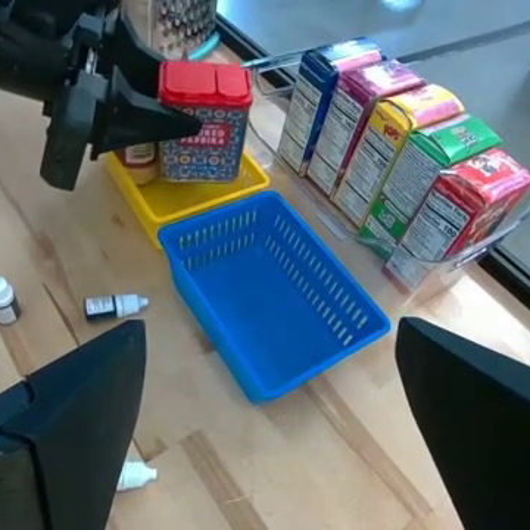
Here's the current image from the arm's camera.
**Tell me the end-effector-frame translation to the red-lidded plastic spice tub at x=205, y=89.
1) 3 cm to the left / 5 cm down / 26 cm forward
2) 3 cm to the right / 5 cm up / 26 cm forward
3) 3 cm to the left / 5 cm up / 26 cm forward
4) 3 cm to the right / 5 cm down / 26 cm forward**
3) 3 cm to the left / 5 cm up / 26 cm forward

**How far off are the gripper fingertips from the yellow tray at x=162, y=200?
1) 36 cm
2) 163 cm
3) 77 cm
4) 17 cm**
1) 36 cm

**What is the projected distance from the fingertips to the blue basket at x=284, y=309 along the approach direction?
1) 27 cm
2) 42 cm
3) 66 cm**
1) 27 cm

